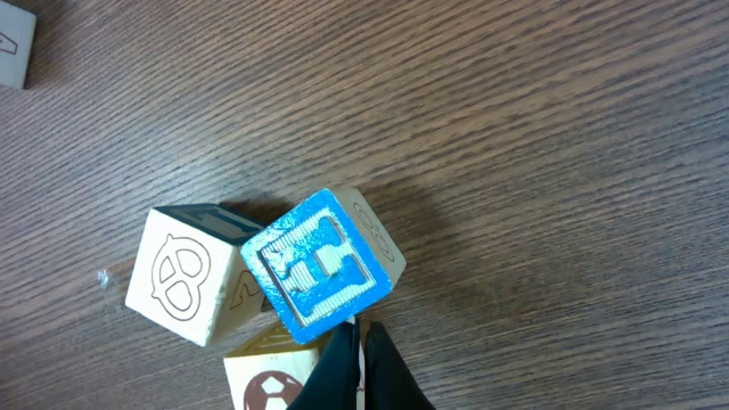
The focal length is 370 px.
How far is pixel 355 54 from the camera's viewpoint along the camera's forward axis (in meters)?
0.116

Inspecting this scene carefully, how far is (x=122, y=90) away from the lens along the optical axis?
138 millimetres

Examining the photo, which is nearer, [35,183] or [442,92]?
[442,92]

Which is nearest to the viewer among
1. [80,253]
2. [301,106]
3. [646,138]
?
[646,138]

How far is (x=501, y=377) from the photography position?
0.110 meters

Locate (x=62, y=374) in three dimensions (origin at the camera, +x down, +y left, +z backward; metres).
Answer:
(0.070, 0.123, -0.151)

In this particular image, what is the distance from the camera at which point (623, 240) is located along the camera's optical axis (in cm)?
10.1

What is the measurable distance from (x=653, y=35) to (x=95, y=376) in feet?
0.729

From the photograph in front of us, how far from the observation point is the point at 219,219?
111mm

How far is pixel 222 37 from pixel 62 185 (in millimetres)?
90

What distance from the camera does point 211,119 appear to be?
129mm

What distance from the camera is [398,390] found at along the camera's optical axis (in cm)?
6.0

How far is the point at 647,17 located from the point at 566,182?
0.048 m

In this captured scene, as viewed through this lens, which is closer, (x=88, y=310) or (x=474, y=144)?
(x=474, y=144)

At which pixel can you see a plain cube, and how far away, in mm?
[181,273], 99 mm

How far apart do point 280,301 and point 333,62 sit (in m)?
0.075

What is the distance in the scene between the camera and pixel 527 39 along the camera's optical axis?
0.104 meters

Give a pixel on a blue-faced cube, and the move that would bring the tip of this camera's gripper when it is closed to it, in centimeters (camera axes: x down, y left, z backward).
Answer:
[322,265], offset (-2.0, 0.9, 0.5)

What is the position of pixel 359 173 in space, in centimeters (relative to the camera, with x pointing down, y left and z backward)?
(-1.0, 0.0, -11.7)
